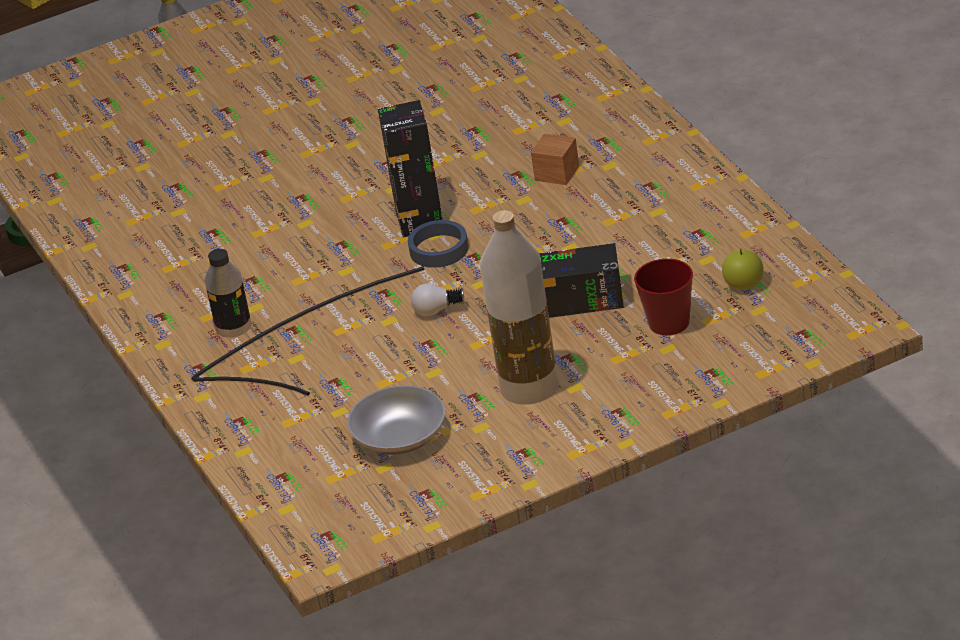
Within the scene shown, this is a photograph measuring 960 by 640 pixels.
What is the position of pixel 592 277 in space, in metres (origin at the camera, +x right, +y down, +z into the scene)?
(0.170, -0.064, 5.157)

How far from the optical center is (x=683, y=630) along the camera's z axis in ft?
18.409

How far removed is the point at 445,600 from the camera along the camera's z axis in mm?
5745

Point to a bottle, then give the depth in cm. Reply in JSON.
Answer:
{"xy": [518, 315], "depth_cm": 494.0}

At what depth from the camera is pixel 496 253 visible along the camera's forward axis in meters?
4.899

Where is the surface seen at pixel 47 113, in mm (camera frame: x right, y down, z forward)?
(-738, -353, 5839)

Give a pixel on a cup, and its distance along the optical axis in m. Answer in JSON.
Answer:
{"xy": [665, 294], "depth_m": 5.064}

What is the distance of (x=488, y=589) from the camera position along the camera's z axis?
5.753 m

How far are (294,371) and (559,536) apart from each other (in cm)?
83.5

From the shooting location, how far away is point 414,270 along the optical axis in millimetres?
5332

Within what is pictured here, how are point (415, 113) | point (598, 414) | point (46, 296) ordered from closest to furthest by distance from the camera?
point (598, 414) < point (415, 113) < point (46, 296)

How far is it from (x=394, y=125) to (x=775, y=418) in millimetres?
1074

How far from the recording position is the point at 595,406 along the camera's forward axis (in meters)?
5.015

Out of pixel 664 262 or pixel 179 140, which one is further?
pixel 179 140

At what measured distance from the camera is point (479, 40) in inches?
230.16

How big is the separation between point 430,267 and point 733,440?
34.43 inches

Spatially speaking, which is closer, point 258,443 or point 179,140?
point 258,443

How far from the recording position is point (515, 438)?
16.338 feet

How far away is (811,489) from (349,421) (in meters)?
1.147
